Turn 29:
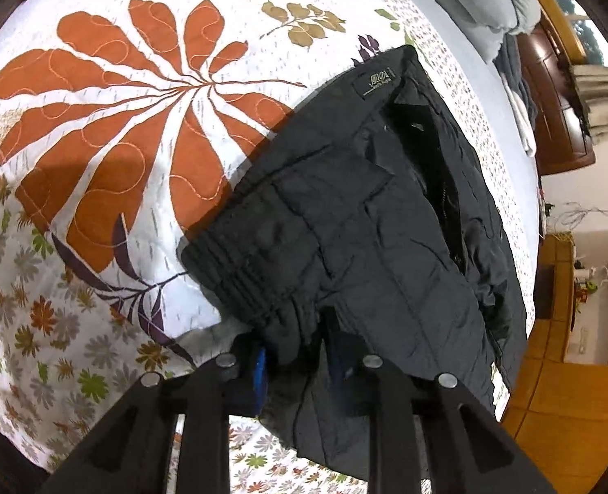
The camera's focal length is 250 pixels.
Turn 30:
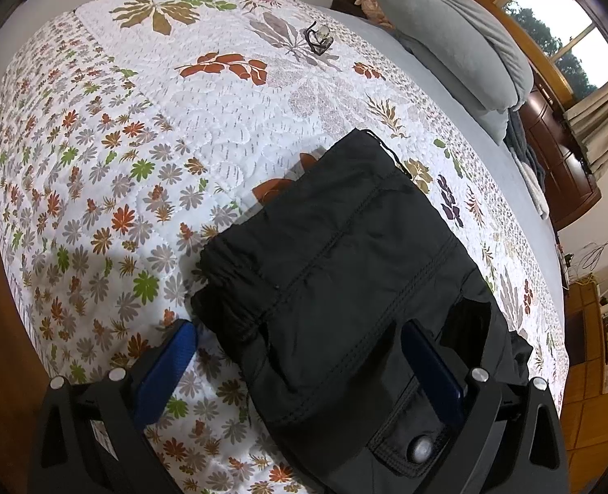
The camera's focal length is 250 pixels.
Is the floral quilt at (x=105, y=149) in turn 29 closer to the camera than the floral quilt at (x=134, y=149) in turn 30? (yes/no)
yes
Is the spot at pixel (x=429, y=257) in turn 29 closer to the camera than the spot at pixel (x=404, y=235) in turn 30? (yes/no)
no
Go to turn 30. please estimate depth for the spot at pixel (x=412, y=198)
5.7 inches
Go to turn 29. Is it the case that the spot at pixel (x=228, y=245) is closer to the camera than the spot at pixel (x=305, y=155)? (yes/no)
yes
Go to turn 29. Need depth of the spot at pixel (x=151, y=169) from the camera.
3.3 inches
